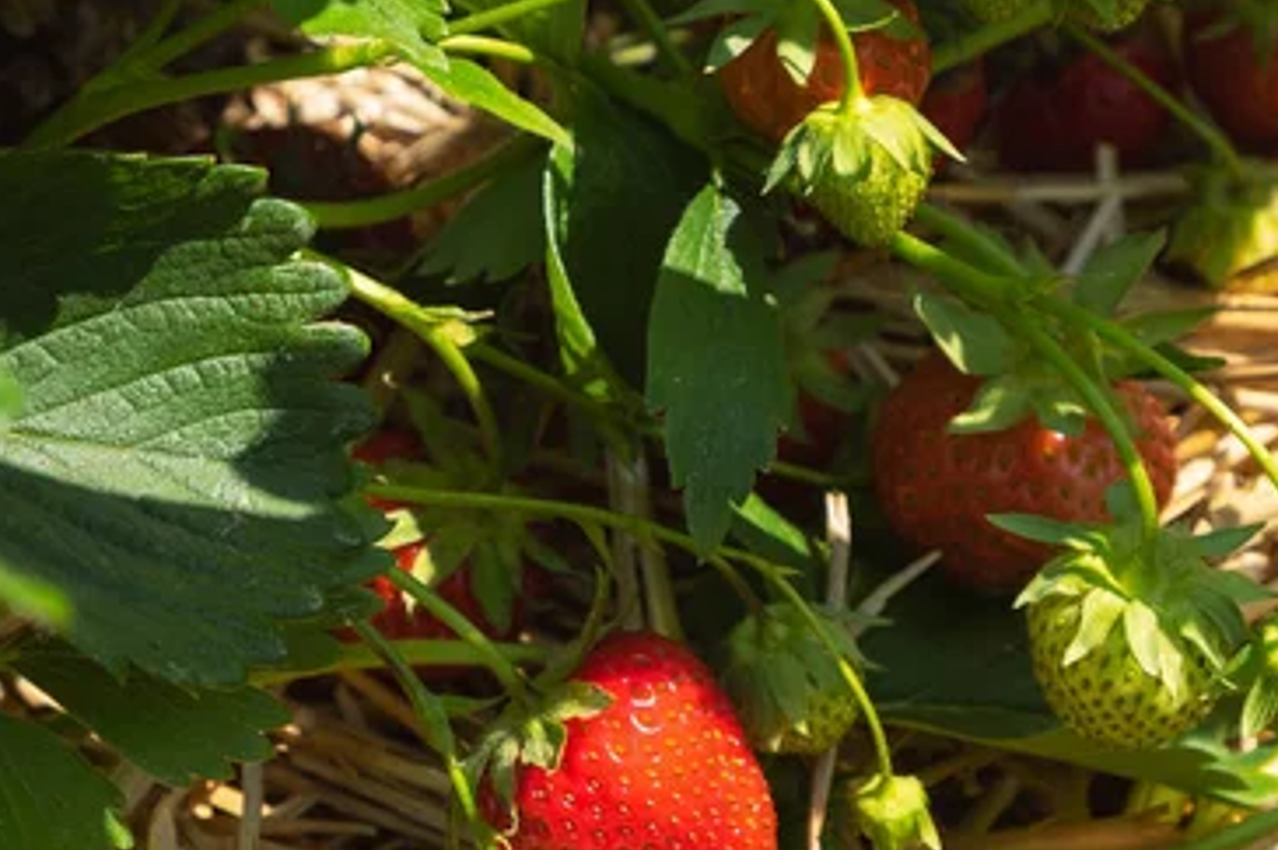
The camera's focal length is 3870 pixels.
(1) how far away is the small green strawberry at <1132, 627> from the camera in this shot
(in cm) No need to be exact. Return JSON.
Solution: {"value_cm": 43}
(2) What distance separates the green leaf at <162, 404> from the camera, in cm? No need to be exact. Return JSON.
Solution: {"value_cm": 42}
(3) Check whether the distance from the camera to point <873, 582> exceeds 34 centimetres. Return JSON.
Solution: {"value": true}
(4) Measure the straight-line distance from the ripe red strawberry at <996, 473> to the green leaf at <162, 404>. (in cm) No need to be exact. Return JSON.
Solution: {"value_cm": 10}
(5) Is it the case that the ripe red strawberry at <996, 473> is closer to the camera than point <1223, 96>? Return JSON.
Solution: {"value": true}
